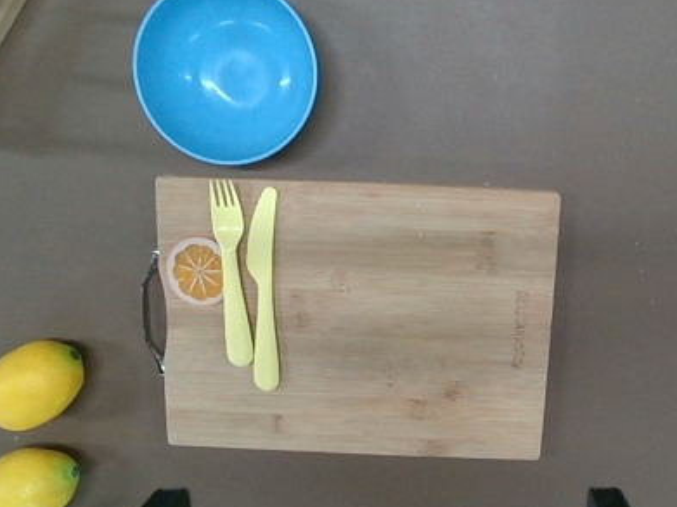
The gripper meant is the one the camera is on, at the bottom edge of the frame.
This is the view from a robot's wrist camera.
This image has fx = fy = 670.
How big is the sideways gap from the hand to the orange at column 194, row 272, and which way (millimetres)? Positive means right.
-187
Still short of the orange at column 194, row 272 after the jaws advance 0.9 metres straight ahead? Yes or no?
no
